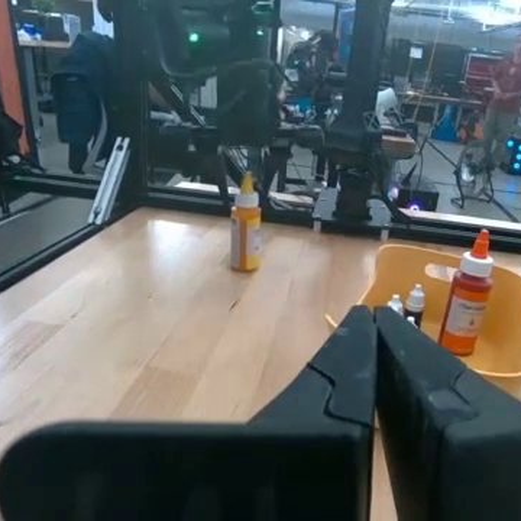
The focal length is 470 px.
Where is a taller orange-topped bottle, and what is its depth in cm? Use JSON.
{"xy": [471, 288], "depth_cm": 41.9}
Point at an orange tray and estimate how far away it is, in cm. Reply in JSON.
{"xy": [497, 348], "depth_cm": 43.7}
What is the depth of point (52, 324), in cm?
42.7
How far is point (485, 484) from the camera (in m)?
0.046
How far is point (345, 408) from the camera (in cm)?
6.3
